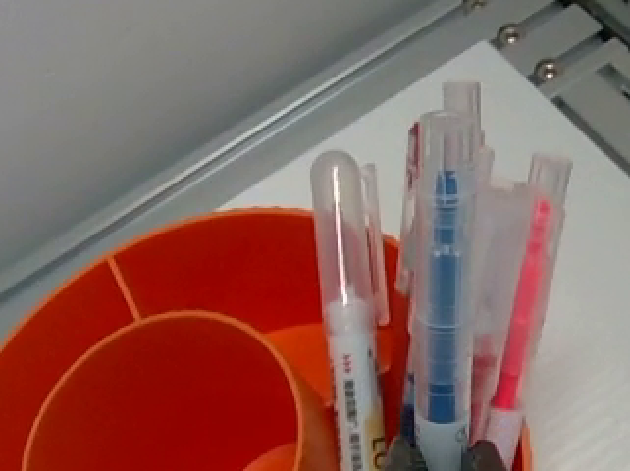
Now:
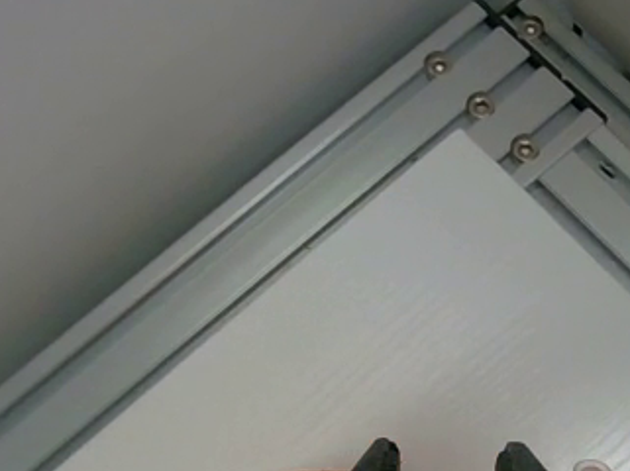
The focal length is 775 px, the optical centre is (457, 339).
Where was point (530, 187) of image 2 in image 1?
[552, 100]
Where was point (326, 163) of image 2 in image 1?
[359, 81]
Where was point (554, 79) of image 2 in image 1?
[583, 14]
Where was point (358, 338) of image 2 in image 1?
hidden
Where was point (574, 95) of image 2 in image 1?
[601, 27]
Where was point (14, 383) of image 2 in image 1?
[39, 248]
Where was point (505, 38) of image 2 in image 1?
out of view
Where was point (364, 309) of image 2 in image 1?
[369, 188]
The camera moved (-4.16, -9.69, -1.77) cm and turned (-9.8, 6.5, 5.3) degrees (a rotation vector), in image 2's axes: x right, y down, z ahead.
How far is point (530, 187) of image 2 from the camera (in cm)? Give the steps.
In image 1: (552, 100)
Lens distortion: small
Corrected for the turn = (552, 100) rotated by (9.8, -6.5, -5.3) degrees = (437, -57)
Parallax in y = -57 - 187 = -244 px
Pixels from centre = -57 - 339 = -396 px
Depth = (focal length * move down - pixels from centre * move ahead) / parallax = (775 * (-9.69) - (-396) * (-1.77)) / (-244) = (-7509.75 - 700.92) / (-244) = -8210.67 / (-244) = 33.7 cm
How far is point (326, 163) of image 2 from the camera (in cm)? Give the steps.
In image 1: (359, 81)
Lens distortion: small
Corrected for the turn = (359, 81) rotated by (9.8, -6.5, -5.3) degrees = (224, -69)
Parallax in y = -69 - 163 = -232 px
Pixels from centre = -69 - 339 = -408 px
Depth = (focal length * move down - pixels from centre * move ahead) / parallax = (775 * (-9.69) - (-408) * (-1.77)) / (-232) = (-7509.75 - 722.16) / (-232) = -8231.91 / (-232) = 35.5 cm
